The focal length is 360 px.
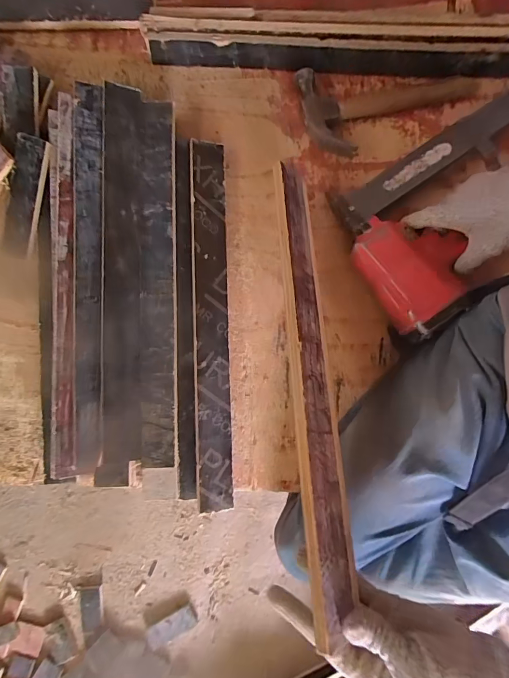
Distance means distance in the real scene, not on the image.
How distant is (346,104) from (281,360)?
0.374 meters

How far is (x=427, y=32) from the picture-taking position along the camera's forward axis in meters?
0.502

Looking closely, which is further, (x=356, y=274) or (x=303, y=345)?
(x=356, y=274)

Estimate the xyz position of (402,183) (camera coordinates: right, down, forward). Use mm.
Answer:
(199, -210, 488)

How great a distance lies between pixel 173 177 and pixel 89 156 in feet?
0.366

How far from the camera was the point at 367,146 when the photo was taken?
1.772 ft

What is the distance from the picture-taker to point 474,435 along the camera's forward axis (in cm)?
39.8

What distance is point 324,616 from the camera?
30.3cm

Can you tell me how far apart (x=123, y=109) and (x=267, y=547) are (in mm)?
1187

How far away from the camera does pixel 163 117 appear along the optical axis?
1.692 ft

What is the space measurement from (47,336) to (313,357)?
370mm

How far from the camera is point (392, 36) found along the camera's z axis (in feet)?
1.648

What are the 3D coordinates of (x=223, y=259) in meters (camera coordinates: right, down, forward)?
(-0.043, -0.111, 0.506)

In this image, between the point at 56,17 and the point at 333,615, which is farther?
the point at 56,17

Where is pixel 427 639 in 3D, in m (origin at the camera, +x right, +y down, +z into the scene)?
(0.148, 0.257, 0.313)

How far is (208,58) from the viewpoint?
527 millimetres

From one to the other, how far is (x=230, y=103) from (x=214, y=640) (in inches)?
57.44

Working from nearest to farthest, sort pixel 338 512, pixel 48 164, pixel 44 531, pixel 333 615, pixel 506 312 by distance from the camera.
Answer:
pixel 333 615, pixel 338 512, pixel 506 312, pixel 48 164, pixel 44 531

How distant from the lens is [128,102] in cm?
50.0

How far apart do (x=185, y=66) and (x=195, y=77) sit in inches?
0.95

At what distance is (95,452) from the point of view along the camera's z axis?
462 mm

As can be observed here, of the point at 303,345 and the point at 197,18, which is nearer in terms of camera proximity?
the point at 303,345

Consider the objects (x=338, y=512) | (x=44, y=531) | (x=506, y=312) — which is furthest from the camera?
(x=44, y=531)
